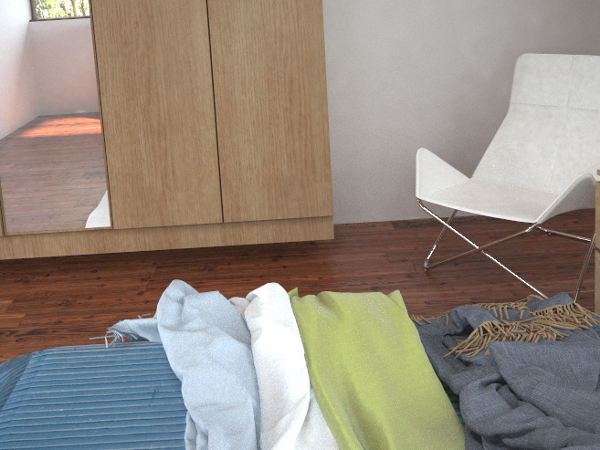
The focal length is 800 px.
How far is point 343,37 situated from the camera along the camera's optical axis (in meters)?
3.58

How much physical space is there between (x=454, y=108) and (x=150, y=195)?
1486mm

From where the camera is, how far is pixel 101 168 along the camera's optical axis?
123 inches

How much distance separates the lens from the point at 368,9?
354cm

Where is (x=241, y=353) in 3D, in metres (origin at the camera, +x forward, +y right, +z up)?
(1.83, -0.13, -0.28)

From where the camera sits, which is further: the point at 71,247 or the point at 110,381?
the point at 71,247

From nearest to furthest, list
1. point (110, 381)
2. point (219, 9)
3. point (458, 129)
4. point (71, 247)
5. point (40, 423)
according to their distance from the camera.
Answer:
point (40, 423) < point (110, 381) < point (219, 9) < point (71, 247) < point (458, 129)

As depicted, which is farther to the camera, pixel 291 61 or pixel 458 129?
pixel 458 129

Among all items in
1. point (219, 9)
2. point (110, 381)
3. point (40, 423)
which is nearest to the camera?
point (40, 423)

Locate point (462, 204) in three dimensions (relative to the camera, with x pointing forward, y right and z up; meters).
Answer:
(2.95, 0.59, 0.08)

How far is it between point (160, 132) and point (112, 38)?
0.41m

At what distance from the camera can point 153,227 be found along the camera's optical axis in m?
3.22

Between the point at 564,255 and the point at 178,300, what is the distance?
1.86m

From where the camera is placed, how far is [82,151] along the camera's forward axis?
3.09m

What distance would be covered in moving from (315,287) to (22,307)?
1.12 metres

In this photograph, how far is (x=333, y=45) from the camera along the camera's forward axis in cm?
359

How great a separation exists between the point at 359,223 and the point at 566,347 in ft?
7.43

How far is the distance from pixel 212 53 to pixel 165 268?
953 millimetres

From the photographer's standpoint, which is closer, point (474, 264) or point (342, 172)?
point (474, 264)

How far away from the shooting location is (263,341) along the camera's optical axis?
182 cm

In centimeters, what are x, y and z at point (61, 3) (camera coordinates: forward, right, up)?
(292, -91, 84)

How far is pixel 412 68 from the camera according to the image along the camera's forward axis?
3.63 meters

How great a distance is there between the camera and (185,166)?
312 centimetres
